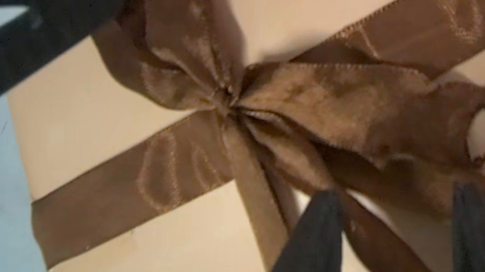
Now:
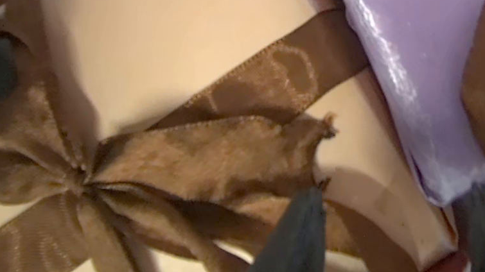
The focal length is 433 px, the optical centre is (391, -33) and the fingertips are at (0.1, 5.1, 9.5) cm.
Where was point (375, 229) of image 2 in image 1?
out of view
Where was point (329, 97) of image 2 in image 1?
out of view
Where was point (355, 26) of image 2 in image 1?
out of view
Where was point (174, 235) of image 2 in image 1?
[313, 177]
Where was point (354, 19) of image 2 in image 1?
out of view
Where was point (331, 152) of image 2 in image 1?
out of view
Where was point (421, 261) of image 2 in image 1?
out of view
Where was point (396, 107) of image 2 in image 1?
out of view
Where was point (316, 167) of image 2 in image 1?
[471, 139]
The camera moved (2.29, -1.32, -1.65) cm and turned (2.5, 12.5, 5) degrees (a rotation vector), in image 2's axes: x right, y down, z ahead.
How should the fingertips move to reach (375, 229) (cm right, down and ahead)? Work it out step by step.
Match in image 1: out of view, so can't triangulate
Depth ≈ 12.0 cm
Right of the camera ≈ -0.4 cm
Down from the camera ≈ 6.8 cm
From the fingertips = (right, down, depth) − fingertips = (-0.4, 6.8, 12.0) − (0.1, 5.1, 9.5) = (-0.5, 1.7, 2.5) cm
Between the fingers? no
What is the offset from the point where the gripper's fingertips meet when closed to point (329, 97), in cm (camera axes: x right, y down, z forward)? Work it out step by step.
Match in image 1: out of view, so can't triangulate
Depth ≈ 12.4 cm
Right of the camera ≈ -1.8 cm
Down from the camera ≈ 3.5 cm
From the fingertips = (right, down, depth) − fingertips = (-1.8, 3.5, 12.4) − (0.1, 5.1, 9.5) = (-1.9, -1.6, 2.9) cm
Between the fingers? no
